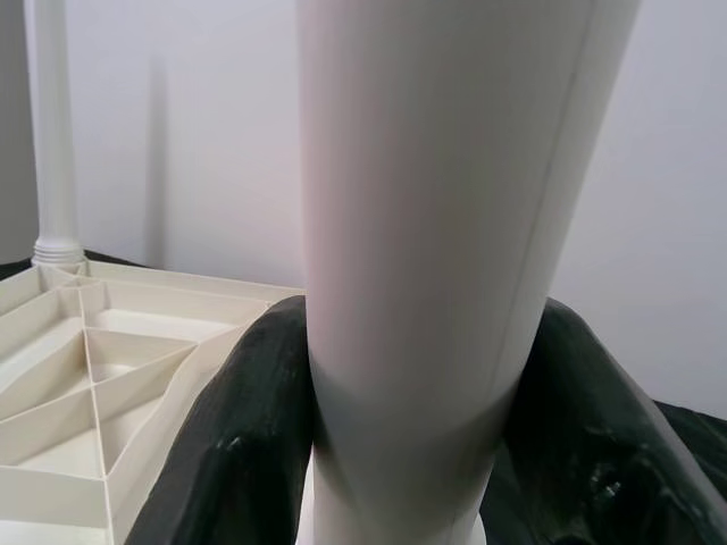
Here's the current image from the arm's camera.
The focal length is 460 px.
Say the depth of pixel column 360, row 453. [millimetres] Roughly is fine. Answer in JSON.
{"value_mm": 68}
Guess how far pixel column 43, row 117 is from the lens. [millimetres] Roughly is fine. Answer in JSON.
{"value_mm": 460}
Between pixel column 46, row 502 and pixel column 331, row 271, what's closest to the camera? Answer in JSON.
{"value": "pixel column 331, row 271"}
